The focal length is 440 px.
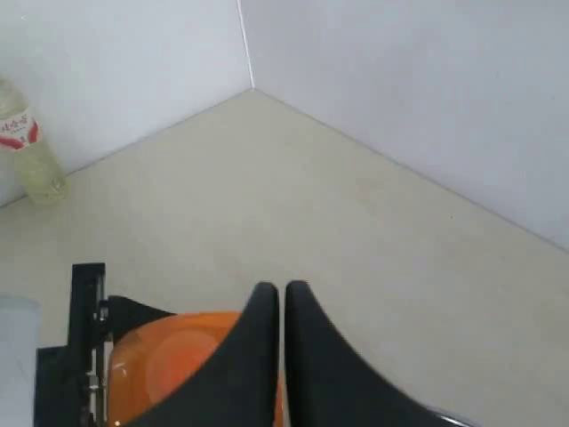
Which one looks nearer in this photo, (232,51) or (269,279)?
(269,279)

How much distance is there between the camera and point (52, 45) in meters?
0.636

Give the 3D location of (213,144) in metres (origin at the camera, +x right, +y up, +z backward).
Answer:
(-0.130, 0.095, -0.813)

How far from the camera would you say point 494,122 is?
48.5 cm

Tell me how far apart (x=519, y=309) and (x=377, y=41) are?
355 mm

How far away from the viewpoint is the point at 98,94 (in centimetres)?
71.8

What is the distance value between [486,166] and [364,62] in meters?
0.212

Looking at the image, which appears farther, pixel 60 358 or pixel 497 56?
pixel 497 56

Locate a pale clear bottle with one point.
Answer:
(28, 148)

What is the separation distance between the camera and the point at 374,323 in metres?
0.472

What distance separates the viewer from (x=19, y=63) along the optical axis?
622 mm

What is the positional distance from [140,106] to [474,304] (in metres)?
0.612

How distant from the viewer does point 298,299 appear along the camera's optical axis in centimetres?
10.3

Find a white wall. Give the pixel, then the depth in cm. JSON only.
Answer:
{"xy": [400, 88], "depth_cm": 57.4}

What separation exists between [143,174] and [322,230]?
1.157 ft

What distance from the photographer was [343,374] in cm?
7.4

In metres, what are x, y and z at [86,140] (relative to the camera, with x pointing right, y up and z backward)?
(-0.334, 0.094, -0.748)

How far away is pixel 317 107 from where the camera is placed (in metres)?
0.757

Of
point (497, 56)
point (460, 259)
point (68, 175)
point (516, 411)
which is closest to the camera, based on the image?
point (516, 411)
